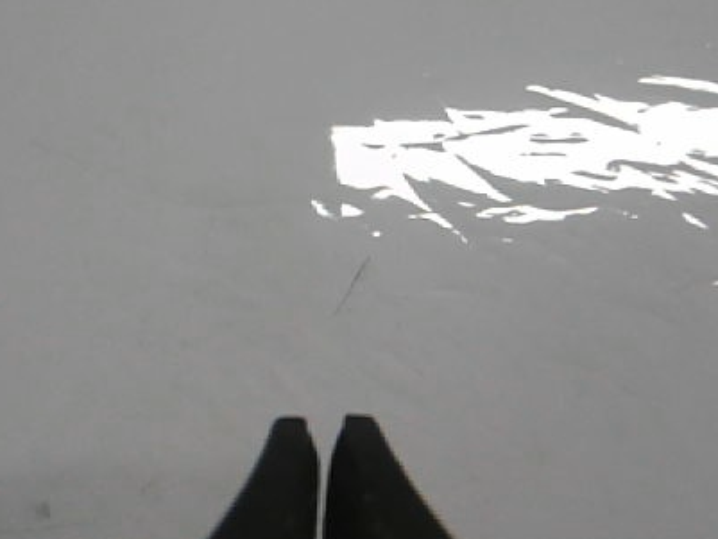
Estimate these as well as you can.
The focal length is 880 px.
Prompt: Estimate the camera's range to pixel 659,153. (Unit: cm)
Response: 23.9 cm.

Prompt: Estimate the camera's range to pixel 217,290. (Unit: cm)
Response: 21.6 cm.

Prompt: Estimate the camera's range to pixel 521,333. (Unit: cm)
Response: 21.8 cm.

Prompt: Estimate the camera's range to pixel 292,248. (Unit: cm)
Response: 22.2 cm.

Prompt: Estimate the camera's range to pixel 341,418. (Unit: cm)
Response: 20.7 cm.

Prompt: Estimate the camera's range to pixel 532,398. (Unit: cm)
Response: 21.2 cm.

